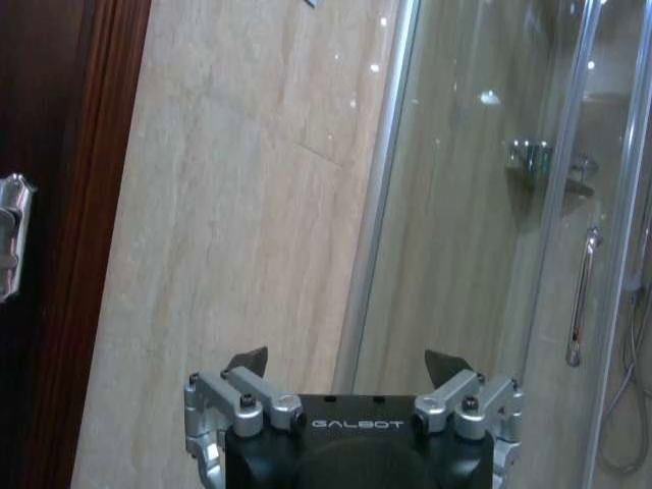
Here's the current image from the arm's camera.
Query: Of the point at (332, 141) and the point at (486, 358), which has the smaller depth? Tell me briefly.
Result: Closer: the point at (486, 358)
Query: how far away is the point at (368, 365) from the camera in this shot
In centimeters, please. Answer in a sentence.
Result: I'd estimate 76.8 centimeters.
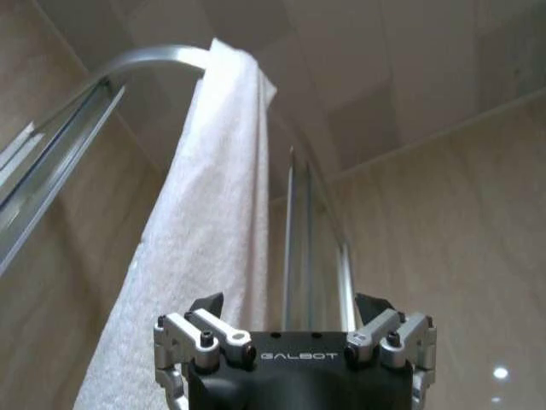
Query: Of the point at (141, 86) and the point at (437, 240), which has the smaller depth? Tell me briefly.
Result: Closer: the point at (437, 240)
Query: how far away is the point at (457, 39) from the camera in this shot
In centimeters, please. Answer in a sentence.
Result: I'd estimate 106.8 centimeters.
